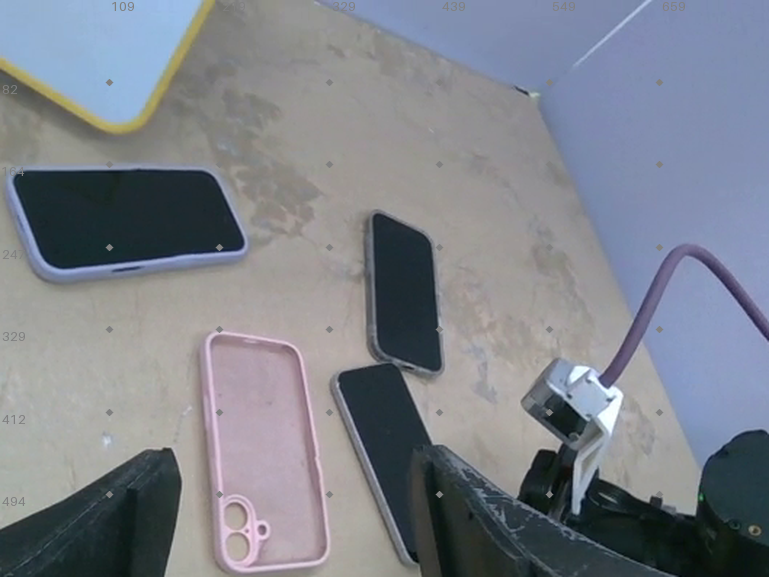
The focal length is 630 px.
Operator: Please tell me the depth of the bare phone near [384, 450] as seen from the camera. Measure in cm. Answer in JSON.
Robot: {"result_cm": 45.4}
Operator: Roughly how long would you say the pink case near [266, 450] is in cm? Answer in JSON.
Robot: {"result_cm": 15.6}
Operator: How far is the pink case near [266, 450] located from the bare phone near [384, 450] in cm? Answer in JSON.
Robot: {"result_cm": 9.6}
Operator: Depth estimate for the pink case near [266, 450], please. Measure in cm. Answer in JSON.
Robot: {"result_cm": 40.2}
